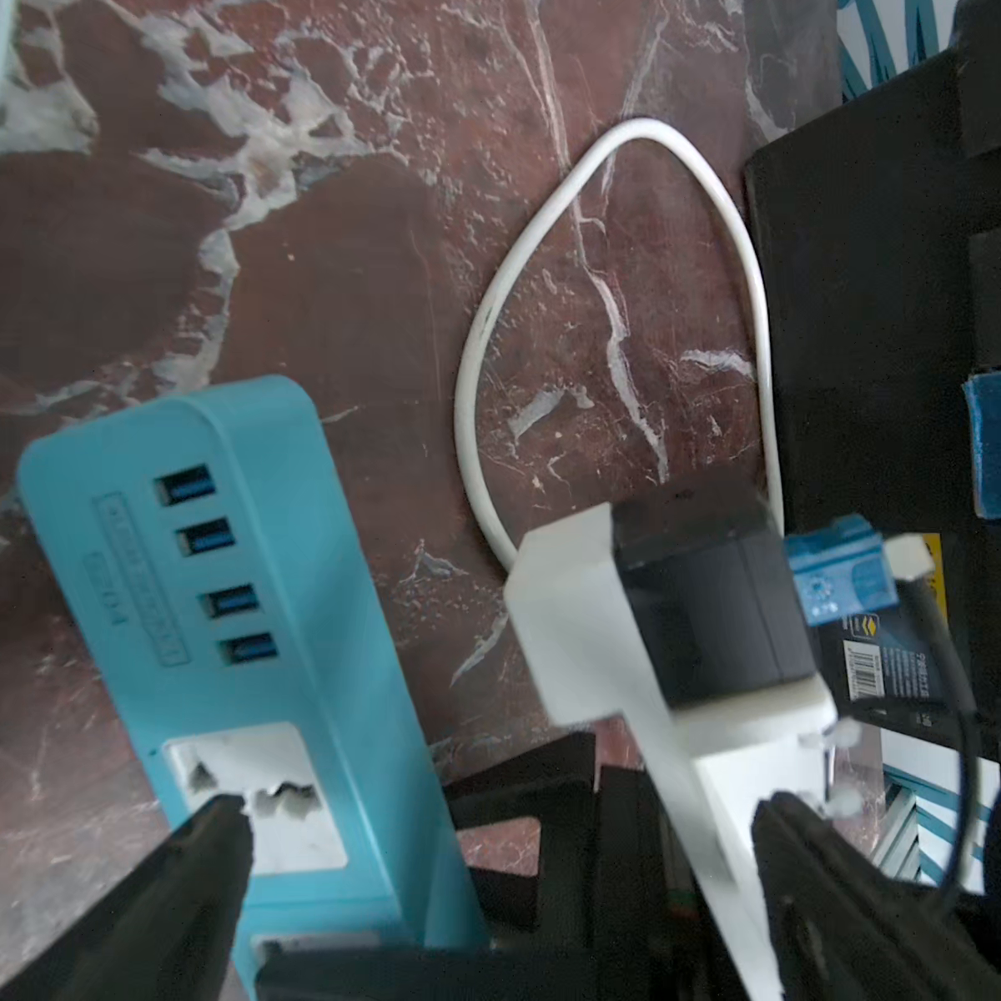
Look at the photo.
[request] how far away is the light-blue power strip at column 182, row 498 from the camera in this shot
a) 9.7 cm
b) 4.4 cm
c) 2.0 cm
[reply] a)
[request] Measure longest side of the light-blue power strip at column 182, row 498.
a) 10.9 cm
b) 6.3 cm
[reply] a)
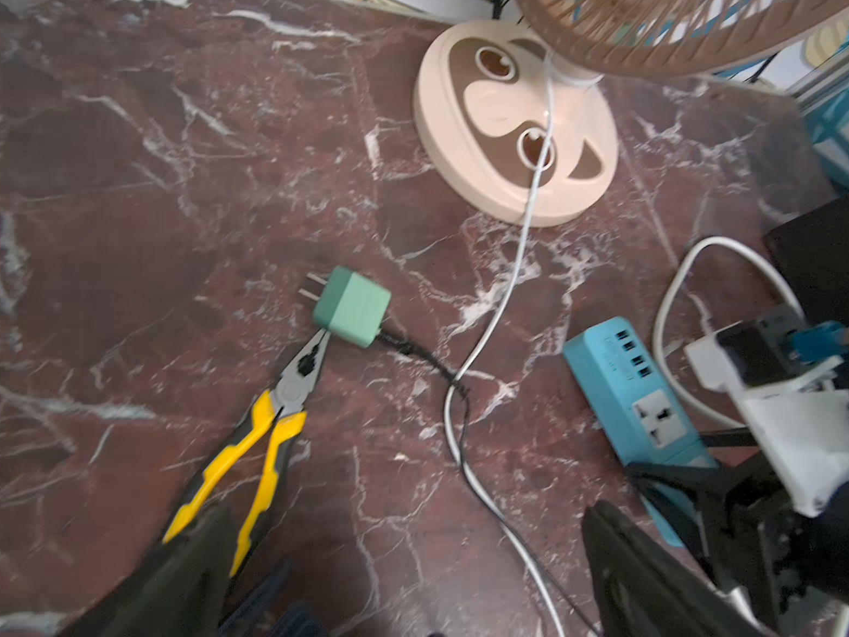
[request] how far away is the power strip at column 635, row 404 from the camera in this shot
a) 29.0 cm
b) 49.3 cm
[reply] a)
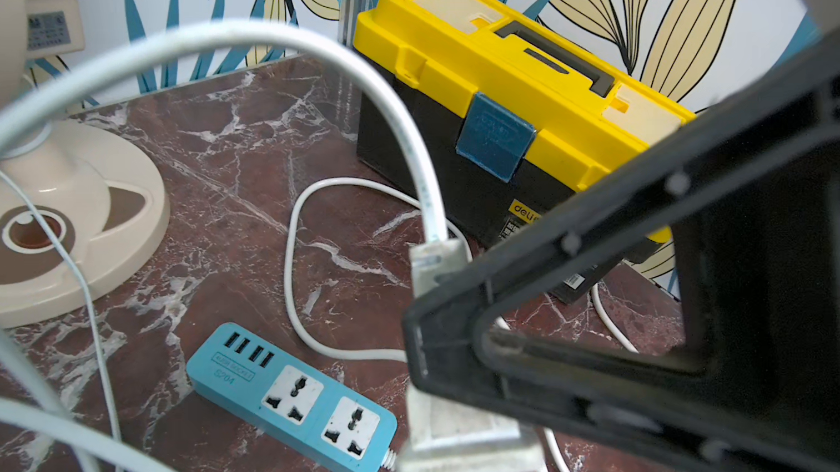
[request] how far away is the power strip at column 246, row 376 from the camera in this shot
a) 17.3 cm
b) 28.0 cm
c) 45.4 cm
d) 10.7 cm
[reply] b)
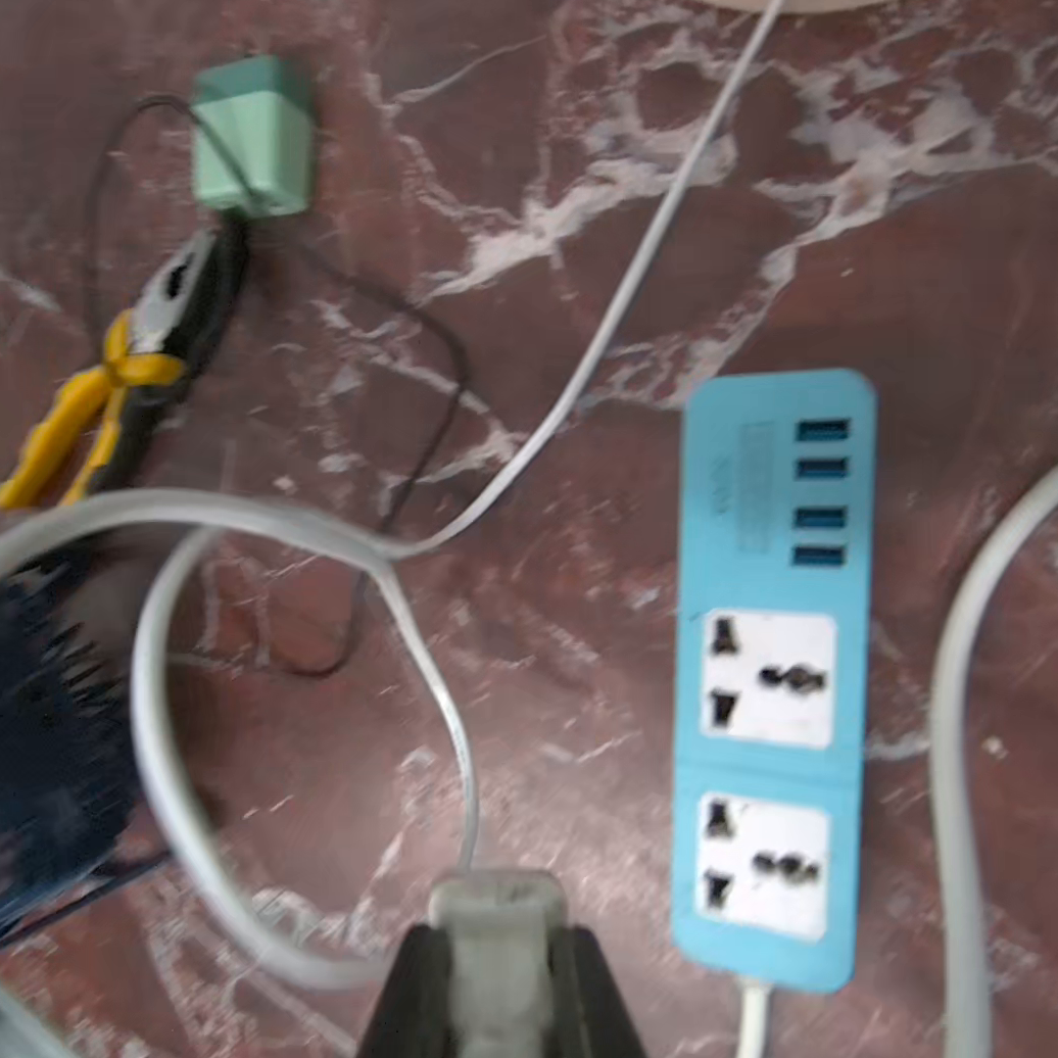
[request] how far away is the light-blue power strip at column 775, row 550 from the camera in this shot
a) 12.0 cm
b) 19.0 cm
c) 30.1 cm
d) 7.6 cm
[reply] b)
